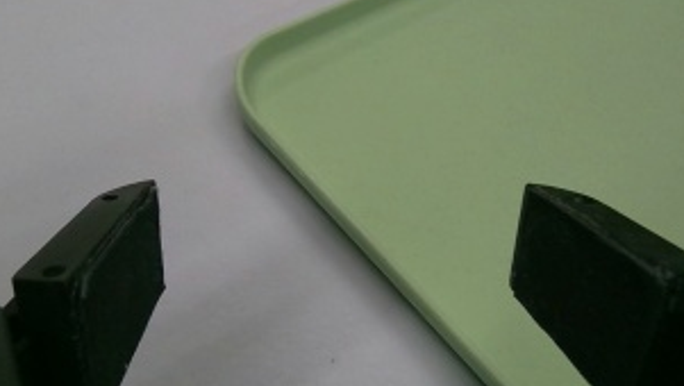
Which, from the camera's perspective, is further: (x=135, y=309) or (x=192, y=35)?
(x=192, y=35)

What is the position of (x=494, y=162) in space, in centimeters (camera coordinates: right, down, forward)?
(6.3, -1.3, 21.4)

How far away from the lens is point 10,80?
173mm

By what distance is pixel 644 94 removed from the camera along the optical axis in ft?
0.883

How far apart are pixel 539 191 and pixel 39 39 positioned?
7.57 inches

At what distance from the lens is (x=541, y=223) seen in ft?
0.316

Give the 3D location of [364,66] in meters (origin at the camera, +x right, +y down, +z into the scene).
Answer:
(0.009, -0.056, 0.224)

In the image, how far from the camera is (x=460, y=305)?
173 mm

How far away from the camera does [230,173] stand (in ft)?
0.587

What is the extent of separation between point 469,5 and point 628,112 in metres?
0.095

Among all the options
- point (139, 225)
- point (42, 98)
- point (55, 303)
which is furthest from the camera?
point (42, 98)

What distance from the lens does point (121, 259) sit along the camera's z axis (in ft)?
0.251

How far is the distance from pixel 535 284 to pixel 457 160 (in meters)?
0.115

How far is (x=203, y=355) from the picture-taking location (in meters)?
0.143

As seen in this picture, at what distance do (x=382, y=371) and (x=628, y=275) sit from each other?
95 mm

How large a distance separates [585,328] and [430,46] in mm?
183

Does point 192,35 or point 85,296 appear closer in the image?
point 85,296

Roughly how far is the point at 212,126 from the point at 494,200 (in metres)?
0.115

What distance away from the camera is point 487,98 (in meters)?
0.235

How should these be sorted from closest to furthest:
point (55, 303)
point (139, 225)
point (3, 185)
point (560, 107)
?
point (55, 303)
point (139, 225)
point (3, 185)
point (560, 107)

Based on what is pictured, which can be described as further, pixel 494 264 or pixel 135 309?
pixel 494 264

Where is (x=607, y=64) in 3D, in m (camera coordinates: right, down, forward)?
(0.138, -0.067, 0.275)

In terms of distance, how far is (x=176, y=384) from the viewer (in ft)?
0.447
